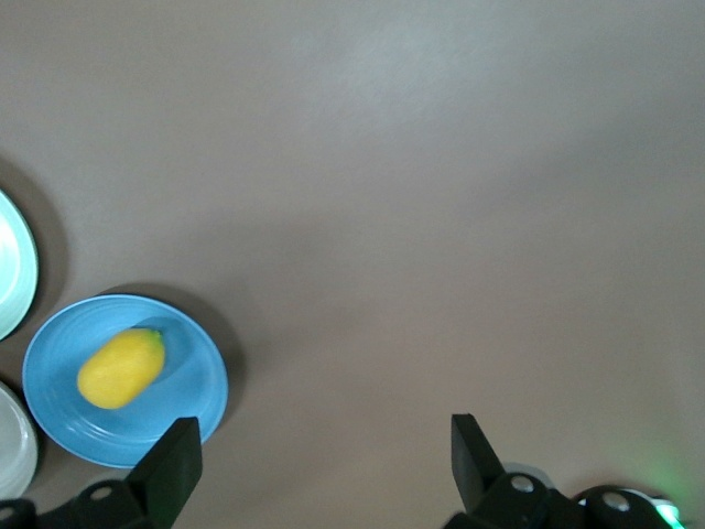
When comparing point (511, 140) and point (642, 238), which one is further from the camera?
point (642, 238)

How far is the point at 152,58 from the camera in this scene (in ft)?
1.224

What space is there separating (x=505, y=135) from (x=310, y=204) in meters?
0.203

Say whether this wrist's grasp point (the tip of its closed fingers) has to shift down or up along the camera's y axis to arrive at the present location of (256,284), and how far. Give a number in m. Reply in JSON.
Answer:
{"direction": "up", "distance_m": 0.041}

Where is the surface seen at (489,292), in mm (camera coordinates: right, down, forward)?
(145, 28, 460)

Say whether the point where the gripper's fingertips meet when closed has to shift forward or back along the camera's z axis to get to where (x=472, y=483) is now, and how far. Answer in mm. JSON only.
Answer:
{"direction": "back", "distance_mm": 40}

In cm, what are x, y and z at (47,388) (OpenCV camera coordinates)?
(-31.5, 12.5, 43.3)

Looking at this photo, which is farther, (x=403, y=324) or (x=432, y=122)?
(x=403, y=324)

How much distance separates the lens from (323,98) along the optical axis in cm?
39.4

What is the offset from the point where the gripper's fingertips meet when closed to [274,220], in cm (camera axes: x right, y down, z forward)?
(-6.8, -10.4, 25.6)

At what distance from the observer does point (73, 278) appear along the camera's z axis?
0.418 metres

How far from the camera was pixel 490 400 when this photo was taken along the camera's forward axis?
19.56 inches

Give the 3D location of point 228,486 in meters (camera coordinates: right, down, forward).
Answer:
(-0.149, 0.260, 0.499)

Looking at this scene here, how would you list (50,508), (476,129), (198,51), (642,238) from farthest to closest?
(50,508)
(642,238)
(476,129)
(198,51)

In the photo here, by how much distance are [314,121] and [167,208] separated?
0.535 feet

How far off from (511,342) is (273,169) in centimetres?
31.8

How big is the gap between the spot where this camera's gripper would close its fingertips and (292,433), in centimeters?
35.4

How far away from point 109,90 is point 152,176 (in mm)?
81

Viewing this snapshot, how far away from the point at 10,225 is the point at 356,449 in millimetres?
420

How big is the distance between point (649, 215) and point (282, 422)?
1.510ft

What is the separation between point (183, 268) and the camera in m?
0.425

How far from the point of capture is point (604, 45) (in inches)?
15.82

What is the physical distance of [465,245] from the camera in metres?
0.443

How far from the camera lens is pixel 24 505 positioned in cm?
9.8

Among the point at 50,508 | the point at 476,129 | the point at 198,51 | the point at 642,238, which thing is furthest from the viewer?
the point at 50,508

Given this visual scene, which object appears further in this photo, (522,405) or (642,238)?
(522,405)

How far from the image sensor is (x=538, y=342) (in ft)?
1.578
